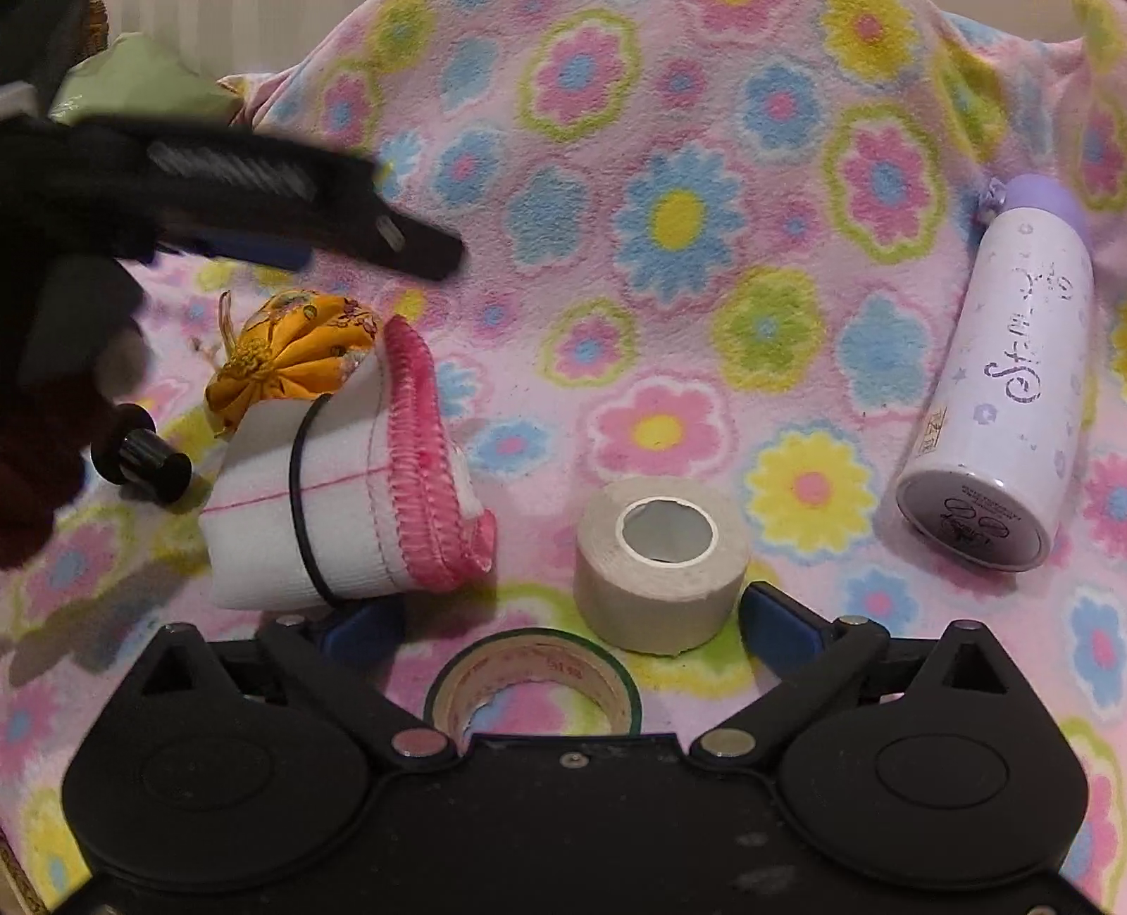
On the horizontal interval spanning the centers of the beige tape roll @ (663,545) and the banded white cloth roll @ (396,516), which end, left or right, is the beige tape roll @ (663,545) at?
Right.
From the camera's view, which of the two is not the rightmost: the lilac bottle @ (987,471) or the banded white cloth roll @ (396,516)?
The banded white cloth roll.
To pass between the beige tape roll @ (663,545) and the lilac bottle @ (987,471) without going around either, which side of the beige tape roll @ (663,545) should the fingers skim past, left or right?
Right.
